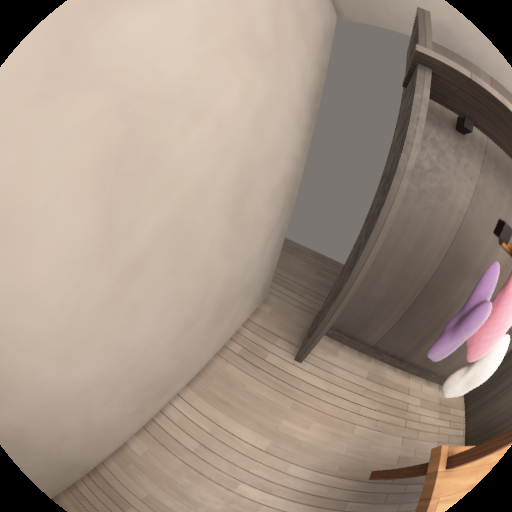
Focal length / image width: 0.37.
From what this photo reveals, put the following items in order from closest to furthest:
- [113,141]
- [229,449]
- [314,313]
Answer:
[113,141], [229,449], [314,313]

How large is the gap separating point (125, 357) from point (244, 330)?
40.87 inches

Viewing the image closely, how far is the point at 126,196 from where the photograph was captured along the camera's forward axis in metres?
0.29

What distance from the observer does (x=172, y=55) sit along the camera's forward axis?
191mm

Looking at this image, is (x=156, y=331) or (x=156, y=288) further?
(x=156, y=331)

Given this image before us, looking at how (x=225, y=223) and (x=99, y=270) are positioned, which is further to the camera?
(x=225, y=223)

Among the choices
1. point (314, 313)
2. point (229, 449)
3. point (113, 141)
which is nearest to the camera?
point (113, 141)

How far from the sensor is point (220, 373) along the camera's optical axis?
1062mm

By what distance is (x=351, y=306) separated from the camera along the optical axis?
1272 mm

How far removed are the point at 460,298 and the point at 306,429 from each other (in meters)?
1.35

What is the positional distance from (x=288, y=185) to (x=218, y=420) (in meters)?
1.41

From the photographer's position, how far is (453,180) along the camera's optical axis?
596mm

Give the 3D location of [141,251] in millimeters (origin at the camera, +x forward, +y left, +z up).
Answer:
(383, 260, 10)

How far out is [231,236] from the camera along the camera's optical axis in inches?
28.38

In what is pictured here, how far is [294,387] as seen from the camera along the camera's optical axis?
1.05 metres

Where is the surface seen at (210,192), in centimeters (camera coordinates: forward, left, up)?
(50.7, 12.7, 17.8)

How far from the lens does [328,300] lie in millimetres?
1189

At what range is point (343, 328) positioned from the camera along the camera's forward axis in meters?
1.38

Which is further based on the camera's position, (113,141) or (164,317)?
(164,317)

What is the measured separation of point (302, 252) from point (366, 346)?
151.1 centimetres

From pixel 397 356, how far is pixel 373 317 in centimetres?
54.4

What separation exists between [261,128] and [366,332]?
1544 millimetres

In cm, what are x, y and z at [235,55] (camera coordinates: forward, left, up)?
(29.2, 5.2, 50.7)
